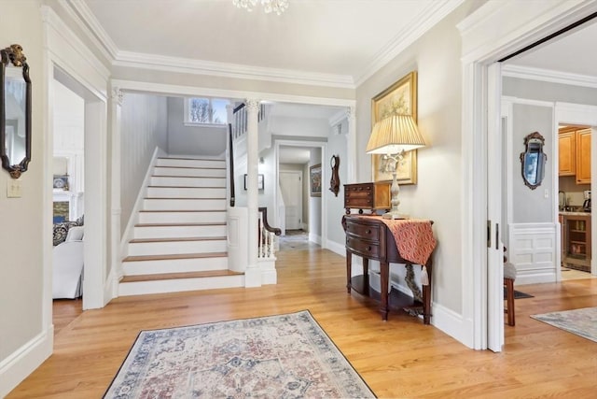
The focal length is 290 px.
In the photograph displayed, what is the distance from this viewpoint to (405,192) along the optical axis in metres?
2.92

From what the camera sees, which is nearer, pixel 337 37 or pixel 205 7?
pixel 205 7

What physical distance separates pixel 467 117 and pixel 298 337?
2032 millimetres

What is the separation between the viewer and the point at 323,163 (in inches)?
250

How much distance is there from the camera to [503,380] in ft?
5.63

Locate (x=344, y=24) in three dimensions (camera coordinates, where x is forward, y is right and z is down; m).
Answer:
(2.64, 0.41, -1.56)

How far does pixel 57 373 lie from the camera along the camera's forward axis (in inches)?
71.6

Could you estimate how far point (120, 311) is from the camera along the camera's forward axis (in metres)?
2.78

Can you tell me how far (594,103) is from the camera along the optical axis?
3.86m

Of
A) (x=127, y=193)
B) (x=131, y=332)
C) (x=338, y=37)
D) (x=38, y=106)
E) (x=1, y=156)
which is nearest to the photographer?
(x=1, y=156)

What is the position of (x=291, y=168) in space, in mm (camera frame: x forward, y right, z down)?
(9750, -232, -1021)

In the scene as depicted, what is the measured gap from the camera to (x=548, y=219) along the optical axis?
12.4 feet

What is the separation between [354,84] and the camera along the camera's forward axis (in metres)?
3.83

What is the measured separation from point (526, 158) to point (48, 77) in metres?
4.86

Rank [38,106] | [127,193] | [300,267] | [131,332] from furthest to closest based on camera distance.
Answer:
1. [300,267]
2. [127,193]
3. [131,332]
4. [38,106]

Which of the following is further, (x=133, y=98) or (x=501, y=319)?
(x=133, y=98)

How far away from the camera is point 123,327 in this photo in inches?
96.1

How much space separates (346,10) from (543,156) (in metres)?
3.14

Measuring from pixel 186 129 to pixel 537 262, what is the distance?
683 centimetres

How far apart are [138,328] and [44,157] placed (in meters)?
1.46

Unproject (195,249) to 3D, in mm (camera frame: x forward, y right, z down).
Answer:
(3916, -1373, 671)

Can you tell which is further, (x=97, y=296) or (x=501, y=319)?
(x=97, y=296)

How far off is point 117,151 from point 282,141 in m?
3.55
